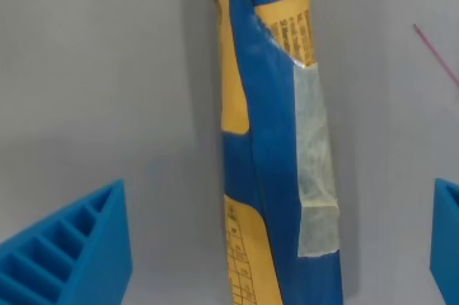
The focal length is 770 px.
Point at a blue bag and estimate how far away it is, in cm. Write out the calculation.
Pixel: (280, 188)
Endpoints: (224, 163), (329, 154)
Apparent size = √((329 - 224)² + (163 - 154)²) = 105 px
Actual size ≈ 3.2 cm
Depth = focal length × actual size / apparent size = 770 × 3.2 / 105 = 23.5 cm
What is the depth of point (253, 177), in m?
0.221
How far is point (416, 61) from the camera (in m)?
0.238
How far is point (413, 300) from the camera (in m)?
0.273
